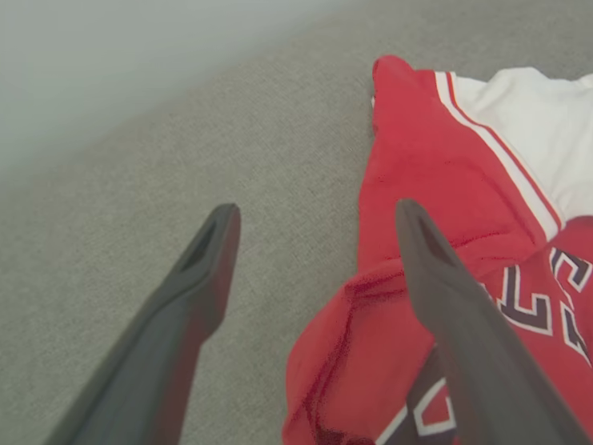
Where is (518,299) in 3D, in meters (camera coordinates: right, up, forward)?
(0.119, -0.042, 0.204)

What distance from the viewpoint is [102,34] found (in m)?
0.414

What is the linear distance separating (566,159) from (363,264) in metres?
0.139

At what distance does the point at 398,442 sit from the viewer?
0.141m

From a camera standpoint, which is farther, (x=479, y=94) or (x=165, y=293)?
(x=479, y=94)

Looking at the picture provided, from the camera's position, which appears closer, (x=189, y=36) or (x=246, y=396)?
(x=246, y=396)

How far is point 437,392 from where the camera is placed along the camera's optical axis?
0.143m

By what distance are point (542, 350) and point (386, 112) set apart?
0.530 feet

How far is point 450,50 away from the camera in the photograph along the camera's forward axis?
1.025 ft

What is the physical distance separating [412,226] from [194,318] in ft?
0.168

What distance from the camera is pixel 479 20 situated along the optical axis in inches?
12.82

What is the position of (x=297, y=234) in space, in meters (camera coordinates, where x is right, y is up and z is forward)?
(0.001, -0.007, 0.262)

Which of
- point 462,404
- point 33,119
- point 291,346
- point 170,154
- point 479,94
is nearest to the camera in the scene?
point 462,404

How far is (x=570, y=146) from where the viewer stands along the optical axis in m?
0.222

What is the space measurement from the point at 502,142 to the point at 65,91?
44.8 cm

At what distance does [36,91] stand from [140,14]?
0.449ft

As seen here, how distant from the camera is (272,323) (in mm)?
240

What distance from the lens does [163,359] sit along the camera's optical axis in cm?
6.9

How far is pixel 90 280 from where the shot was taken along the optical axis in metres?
0.279

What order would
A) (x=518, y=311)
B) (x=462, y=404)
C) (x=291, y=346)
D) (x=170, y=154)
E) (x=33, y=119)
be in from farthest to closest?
(x=33, y=119) > (x=170, y=154) > (x=291, y=346) > (x=518, y=311) > (x=462, y=404)

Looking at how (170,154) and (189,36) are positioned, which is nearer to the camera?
(170,154)

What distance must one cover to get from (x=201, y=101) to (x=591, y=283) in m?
0.321

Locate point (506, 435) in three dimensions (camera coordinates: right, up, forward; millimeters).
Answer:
(29, -30, 54)
